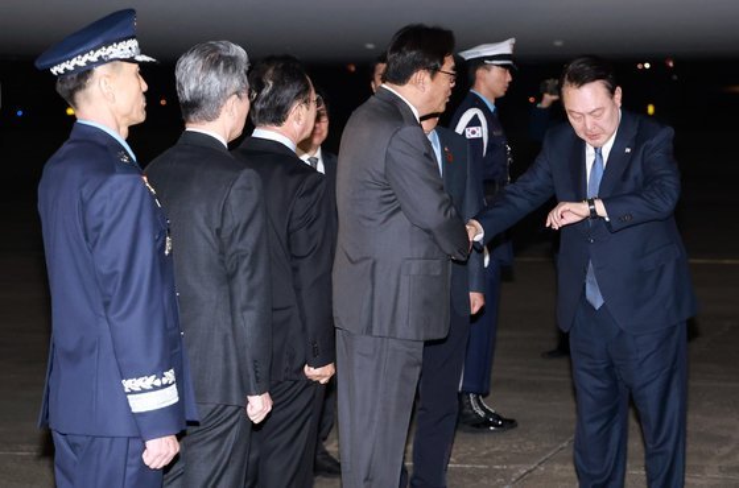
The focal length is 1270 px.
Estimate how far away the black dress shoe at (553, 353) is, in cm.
766.8
